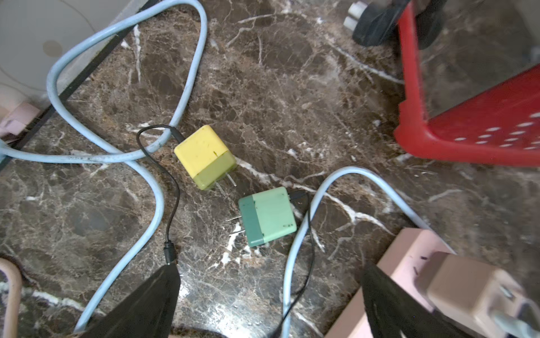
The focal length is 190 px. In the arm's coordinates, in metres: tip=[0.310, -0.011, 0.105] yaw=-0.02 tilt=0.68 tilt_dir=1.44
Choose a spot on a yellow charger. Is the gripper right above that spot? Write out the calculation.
Yellow charger: at (204, 156)
Spot straight below the gripper: (260, 248)
Gap right in the image ≈ -0.052 m
Gap up in the image ≈ 0.077 m
Image right, in the arm's axes = (cos(yaw), sin(yaw)) = (cos(-0.02), sin(-0.02)) = (1.000, -0.020)
Image up, in the arm's axes = (-sin(yaw), cos(yaw)) = (0.020, 1.000)
Move = gap right · image right + gap up · image up = -0.052 · (1.000, -0.020) + 0.077 · (0.020, 1.000) = (-0.050, 0.078) m
New position = tip + move = (0.310, -0.011) + (-0.050, 0.078) = (0.260, 0.067) m
Distance to move = √((-0.050)² + 0.078²) = 0.093 m
Lined up (within 0.02 m)? 0.093 ≥ 0.02, so no
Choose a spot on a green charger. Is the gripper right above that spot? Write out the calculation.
Green charger: at (267, 216)
Spot straight below the gripper: (260, 248)
Gap right in the image ≈ 0.006 m
Gap up in the image ≈ 0.026 m
Image right, in the arm's axes = (cos(yaw), sin(yaw)) = (cos(-0.02), sin(-0.02)) = (1.000, -0.020)
Image up, in the arm's axes = (-sin(yaw), cos(yaw)) = (0.020, 1.000)
Move = gap right · image right + gap up · image up = 0.006 · (1.000, -0.020) + 0.026 · (0.020, 1.000) = (0.007, 0.026) m
New position = tip + move = (0.310, -0.011) + (0.007, 0.026) = (0.317, 0.015) m
Distance to move = √(0.007² + 0.026²) = 0.027 m
Lined up (within 0.02 m)? 0.027 ≥ 0.02, so no
